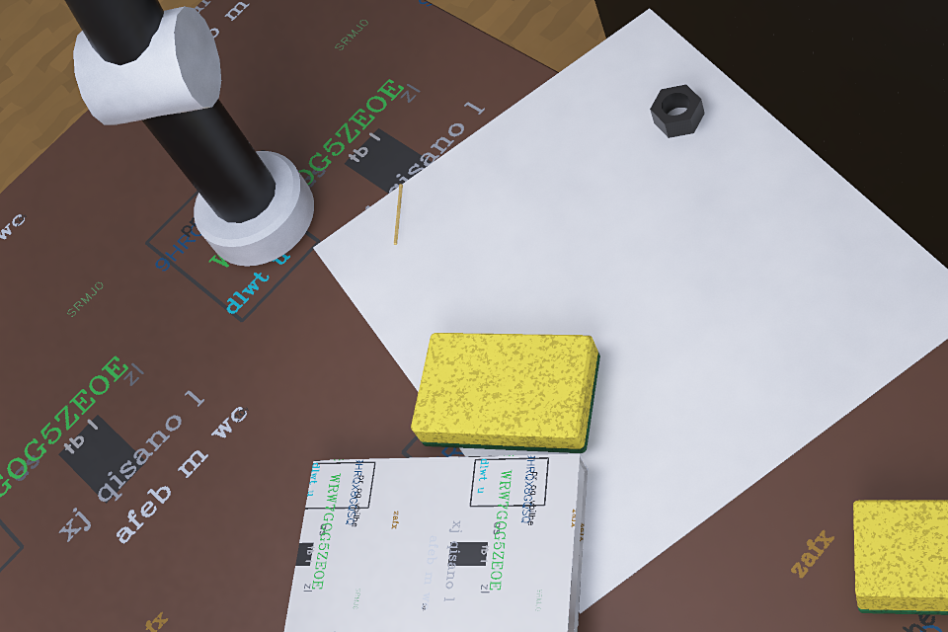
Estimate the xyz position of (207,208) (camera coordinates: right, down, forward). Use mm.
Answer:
(-201, -81, 1020)

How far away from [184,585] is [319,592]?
0.114 m

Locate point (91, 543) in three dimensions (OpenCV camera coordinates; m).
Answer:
(-0.266, 0.158, 0.941)

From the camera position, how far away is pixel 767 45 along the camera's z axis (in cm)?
142.4

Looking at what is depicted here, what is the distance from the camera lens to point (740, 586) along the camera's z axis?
0.796 metres

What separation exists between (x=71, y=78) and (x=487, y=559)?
1.717 meters

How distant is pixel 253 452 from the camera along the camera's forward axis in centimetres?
94.1

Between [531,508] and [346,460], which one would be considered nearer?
[531,508]

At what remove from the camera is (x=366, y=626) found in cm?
82.3

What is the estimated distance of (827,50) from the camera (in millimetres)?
1351

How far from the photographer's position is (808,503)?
0.809m

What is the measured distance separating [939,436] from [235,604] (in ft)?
1.496

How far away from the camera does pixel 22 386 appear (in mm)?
1031

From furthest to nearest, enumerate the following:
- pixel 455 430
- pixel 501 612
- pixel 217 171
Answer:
pixel 217 171 > pixel 455 430 > pixel 501 612

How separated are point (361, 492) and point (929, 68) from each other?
71.2 centimetres

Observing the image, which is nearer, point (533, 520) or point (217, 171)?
point (533, 520)

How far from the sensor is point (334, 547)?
85.7cm
